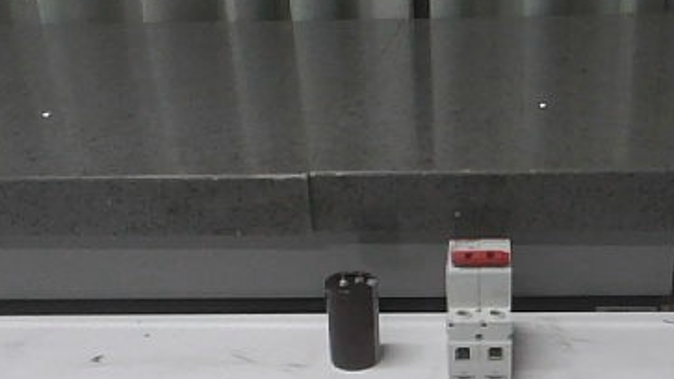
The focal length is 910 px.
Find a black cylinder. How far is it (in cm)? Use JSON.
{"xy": [353, 292], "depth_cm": 50.8}
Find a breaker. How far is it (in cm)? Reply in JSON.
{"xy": [476, 264], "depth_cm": 48.9}
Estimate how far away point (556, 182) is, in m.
0.546
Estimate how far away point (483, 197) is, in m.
0.554
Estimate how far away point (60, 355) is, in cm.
55.9
